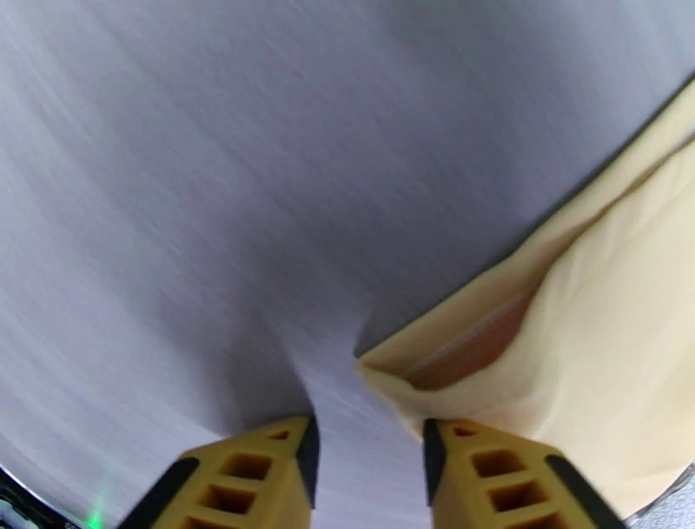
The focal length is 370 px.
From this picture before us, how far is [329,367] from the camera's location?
8.2cm

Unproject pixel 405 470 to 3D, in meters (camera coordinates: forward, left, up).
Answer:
(0.106, -0.016, -0.070)

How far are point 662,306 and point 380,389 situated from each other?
0.380 ft

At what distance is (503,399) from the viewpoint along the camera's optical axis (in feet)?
0.310

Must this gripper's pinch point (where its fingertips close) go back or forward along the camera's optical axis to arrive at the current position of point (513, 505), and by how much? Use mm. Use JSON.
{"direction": "back", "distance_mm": 33}

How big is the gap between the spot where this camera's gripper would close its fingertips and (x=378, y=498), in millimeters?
45

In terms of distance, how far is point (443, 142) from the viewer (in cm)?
6.6

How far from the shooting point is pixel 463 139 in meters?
0.066

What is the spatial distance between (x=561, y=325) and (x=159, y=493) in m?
0.105

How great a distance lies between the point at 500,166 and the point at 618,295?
6.3cm

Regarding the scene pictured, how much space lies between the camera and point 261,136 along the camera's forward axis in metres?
0.060

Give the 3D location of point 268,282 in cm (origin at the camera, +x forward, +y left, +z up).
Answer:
(7.1, 1.8, -0.5)

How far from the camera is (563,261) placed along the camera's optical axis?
0.261ft

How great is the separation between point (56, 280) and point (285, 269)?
0.189ft

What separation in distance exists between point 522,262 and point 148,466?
0.129 m

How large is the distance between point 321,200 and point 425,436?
6.9 centimetres

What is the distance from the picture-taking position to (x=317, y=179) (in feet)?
0.213

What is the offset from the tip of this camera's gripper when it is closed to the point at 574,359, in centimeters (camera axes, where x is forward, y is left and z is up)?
(0.6, -6.6, 1.6)

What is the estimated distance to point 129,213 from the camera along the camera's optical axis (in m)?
0.060

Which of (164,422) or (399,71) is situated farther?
(164,422)

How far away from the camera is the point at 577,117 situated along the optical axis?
0.068 meters

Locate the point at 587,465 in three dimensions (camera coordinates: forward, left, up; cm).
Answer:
(14.3, -12.7, -11.5)

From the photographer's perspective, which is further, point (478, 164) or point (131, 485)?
point (131, 485)

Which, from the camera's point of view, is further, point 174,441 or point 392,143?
point 174,441

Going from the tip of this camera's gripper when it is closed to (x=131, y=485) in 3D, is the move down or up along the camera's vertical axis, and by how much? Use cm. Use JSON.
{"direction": "down", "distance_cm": 3.7}
